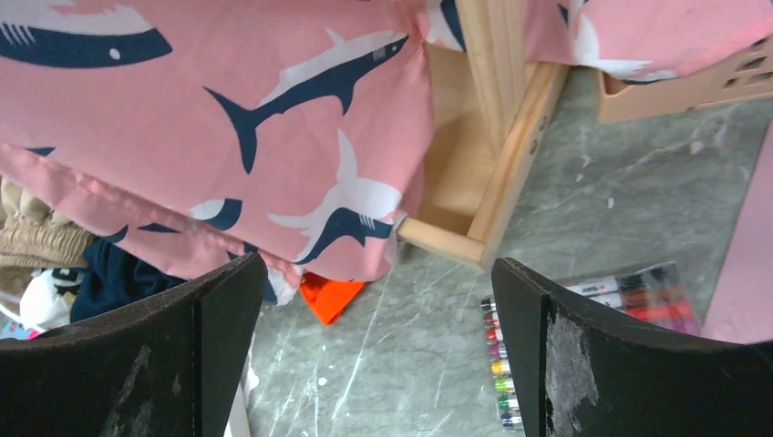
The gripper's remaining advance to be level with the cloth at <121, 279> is 10.2cm.
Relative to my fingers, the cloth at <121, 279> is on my left.
